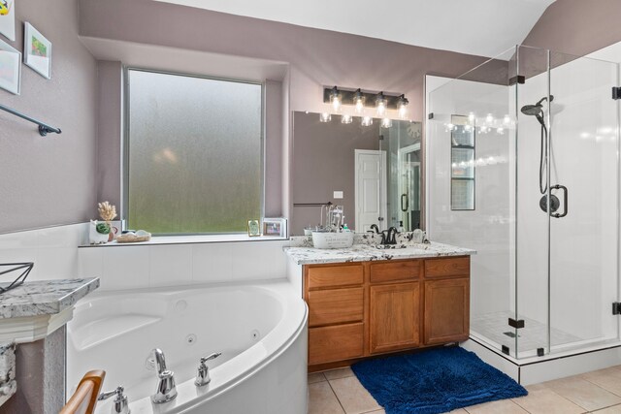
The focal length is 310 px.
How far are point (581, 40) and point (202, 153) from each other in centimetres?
342

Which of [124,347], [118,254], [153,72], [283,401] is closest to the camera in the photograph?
[283,401]

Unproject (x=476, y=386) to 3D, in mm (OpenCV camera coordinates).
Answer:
(1072, 1157, 2025)

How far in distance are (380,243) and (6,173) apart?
257cm

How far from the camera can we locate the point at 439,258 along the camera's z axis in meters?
2.47

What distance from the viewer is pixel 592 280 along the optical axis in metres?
2.54

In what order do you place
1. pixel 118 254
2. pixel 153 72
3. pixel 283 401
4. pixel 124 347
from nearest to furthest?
pixel 283 401 → pixel 124 347 → pixel 118 254 → pixel 153 72

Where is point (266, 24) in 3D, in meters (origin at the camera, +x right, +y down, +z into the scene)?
(-0.37, -1.52, 2.62)

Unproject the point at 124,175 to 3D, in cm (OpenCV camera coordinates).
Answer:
(-157, -26, 265)

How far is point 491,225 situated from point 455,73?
1585 millimetres

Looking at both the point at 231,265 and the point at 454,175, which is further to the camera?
the point at 454,175

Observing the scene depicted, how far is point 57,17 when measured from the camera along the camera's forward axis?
2000 millimetres

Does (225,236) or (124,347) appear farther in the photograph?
(225,236)

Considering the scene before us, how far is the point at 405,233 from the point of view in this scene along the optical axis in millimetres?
2986

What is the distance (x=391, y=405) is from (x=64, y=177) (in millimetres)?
2501

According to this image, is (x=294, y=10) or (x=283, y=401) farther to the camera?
(x=294, y=10)

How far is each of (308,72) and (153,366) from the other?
2.50 meters

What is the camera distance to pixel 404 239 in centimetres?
299

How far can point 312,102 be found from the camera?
2.80 m

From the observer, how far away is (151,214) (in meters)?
2.73

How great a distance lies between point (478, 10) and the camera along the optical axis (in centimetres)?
279

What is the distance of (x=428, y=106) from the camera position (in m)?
3.09

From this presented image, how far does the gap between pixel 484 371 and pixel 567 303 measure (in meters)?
1.03
